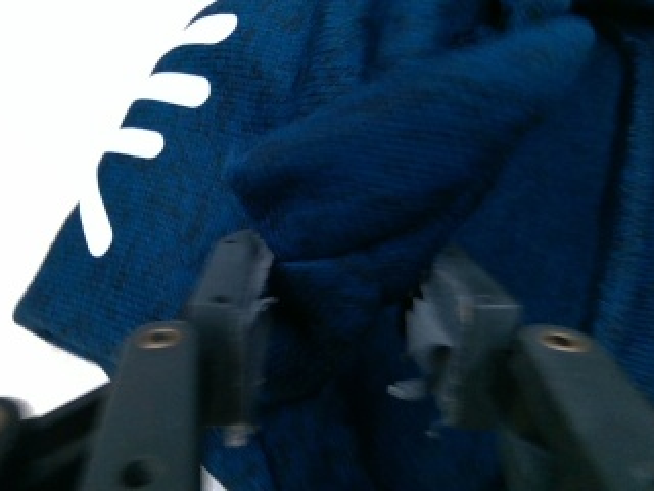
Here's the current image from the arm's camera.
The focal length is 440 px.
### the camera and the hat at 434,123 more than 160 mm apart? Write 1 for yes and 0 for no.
0

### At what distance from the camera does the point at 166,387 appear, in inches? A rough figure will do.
2 in

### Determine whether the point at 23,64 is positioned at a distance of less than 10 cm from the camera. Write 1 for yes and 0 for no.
0

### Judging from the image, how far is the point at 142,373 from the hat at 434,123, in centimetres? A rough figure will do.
6 cm

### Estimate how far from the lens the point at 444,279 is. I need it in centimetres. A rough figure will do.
8 cm

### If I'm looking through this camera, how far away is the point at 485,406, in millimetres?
78 mm

